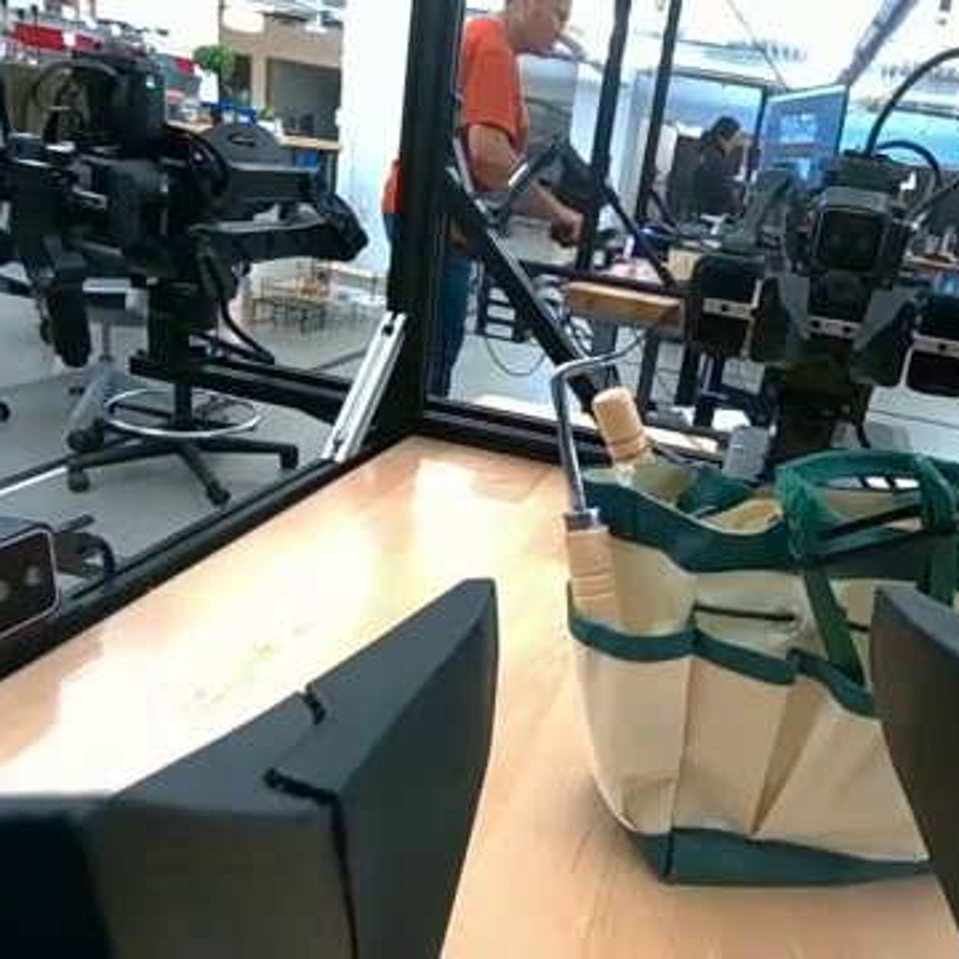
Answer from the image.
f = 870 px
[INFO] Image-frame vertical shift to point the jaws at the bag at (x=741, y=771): Down
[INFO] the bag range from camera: 31.7 cm
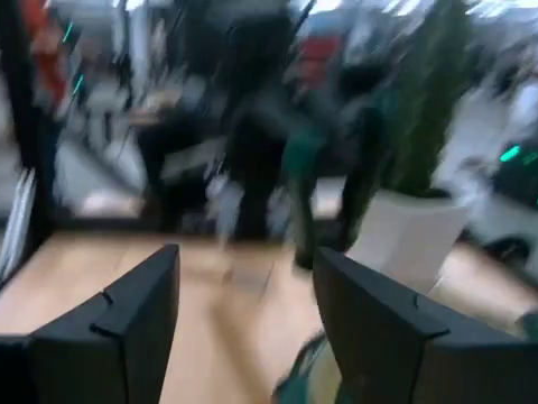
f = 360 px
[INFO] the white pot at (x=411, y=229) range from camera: 41.1 cm
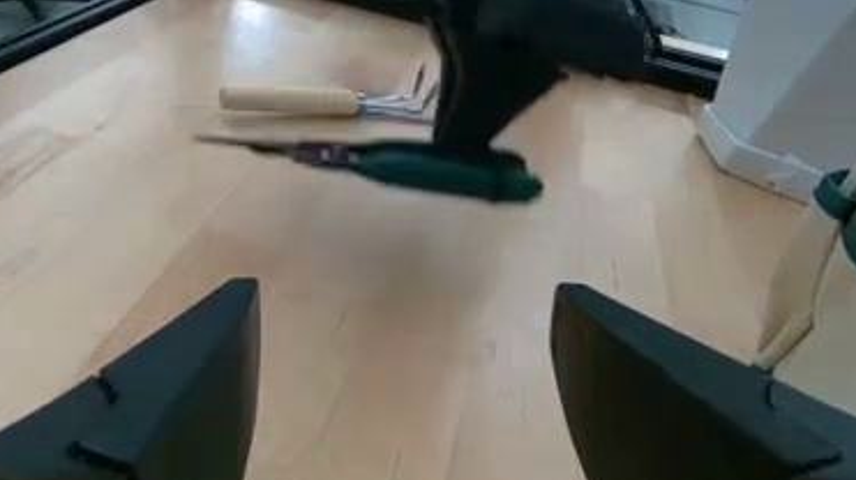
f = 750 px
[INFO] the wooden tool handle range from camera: 48.0 cm
